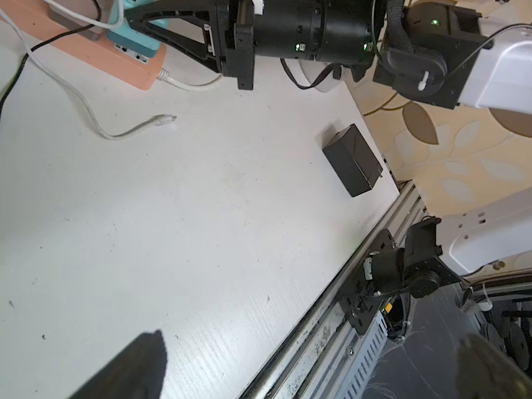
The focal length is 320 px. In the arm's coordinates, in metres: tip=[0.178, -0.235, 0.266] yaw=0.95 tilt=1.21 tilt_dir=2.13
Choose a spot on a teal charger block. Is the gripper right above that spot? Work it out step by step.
Teal charger block: at (125, 36)
Going straight down, the gripper lands at: (78, 375)
Offset right in the picture: about -0.065 m, ignoring height (the point only appears right of the landing spot because of the viewpoint)
Offset up in the picture: about 0.252 m
Picture right, in the arm's axes = (cos(yaw), sin(yaw)) = (cos(0.95), sin(0.95)) = (0.582, 0.813)
Picture up, in the arm's axes = (-sin(yaw), cos(yaw)) = (-0.813, 0.582)
Move = offset right * picture right + offset up * picture up = -0.065 * (0.582, 0.813) + 0.252 * (-0.813, 0.582) = (-0.243, 0.094) m
New position = tip + move = (0.178, -0.235) + (-0.243, 0.094) = (-0.065, -0.141) m
Distance to move = sqrt((-0.243)^2 + 0.094^2) = 0.261 m
Lined up (within 0.02 m)? 0.261 >= 0.02, so no
